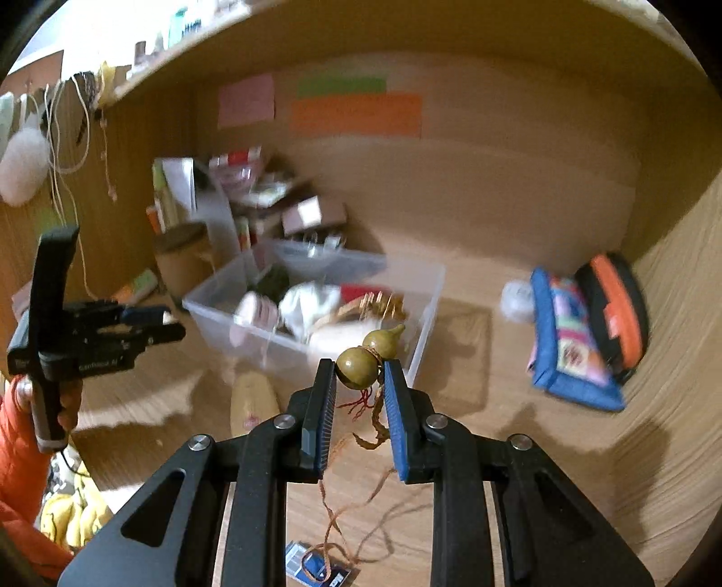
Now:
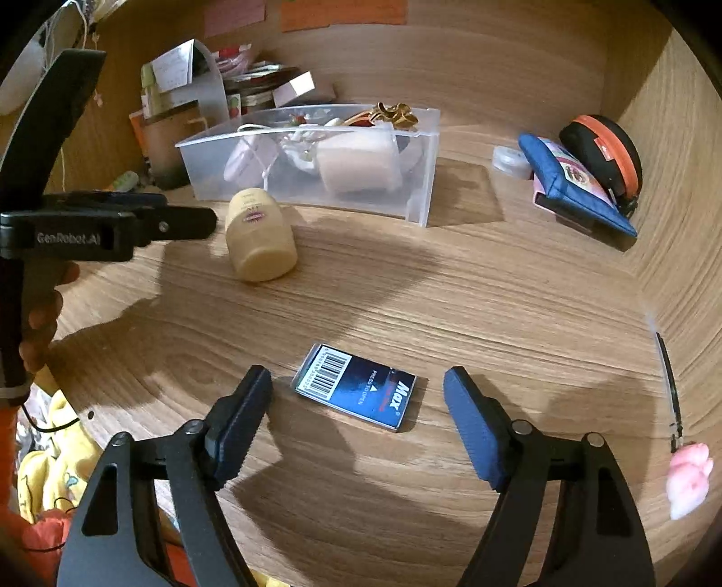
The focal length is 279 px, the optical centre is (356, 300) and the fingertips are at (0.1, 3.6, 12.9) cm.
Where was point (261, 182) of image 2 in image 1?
[261, 358]
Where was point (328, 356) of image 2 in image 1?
[298, 550]
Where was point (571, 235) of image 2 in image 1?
[555, 411]
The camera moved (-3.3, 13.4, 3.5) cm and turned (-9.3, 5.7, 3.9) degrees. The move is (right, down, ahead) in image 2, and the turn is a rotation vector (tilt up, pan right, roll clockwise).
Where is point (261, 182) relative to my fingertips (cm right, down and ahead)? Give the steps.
Match in image 1: (261, 358)
Lens distortion: too large to triangulate
Depth ≈ 23.3 cm
Right of the camera ≈ -8.9 cm
Down from the camera ≈ -11.0 cm
Offset = (right, down, depth) - fingertips = (-8.9, -11.0, 23.3) - (0.1, 3.6, 12.9) = (-9.0, -14.6, 10.4) cm
Between the fingers? no
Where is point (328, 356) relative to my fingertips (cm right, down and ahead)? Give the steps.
Match in image 1: (298, 550)
Lens distortion: too large to triangulate
Depth ≈ 12.5 cm
Right of the camera = (x - centre x) * depth / focal length = (328 - 356) * 12.5 / 279 = -1.3 cm
Down from the camera = (y - centre y) * depth / focal length = (356 - 300) * 12.5 / 279 = 2.5 cm
Offset = (right, down, depth) - fingertips = (-1.3, 2.5, 12.5) - (0.1, 3.6, 12.9) = (-1.4, -1.1, -0.4) cm
Between the fingers? maybe
